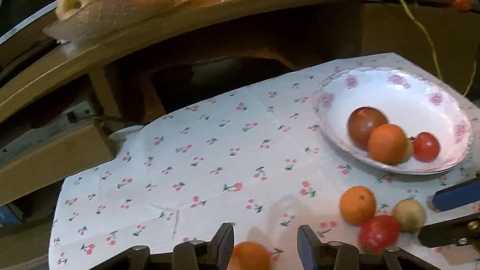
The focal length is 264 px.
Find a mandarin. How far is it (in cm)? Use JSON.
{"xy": [357, 204], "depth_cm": 19.1}
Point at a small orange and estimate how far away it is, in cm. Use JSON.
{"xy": [249, 262], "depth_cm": 16.2}
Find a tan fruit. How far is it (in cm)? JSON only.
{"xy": [408, 214], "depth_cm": 17.8}
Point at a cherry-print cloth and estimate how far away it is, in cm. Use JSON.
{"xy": [210, 171], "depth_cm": 25.8}
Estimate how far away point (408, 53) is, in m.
0.419
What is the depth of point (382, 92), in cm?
30.2
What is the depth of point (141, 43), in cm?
24.7
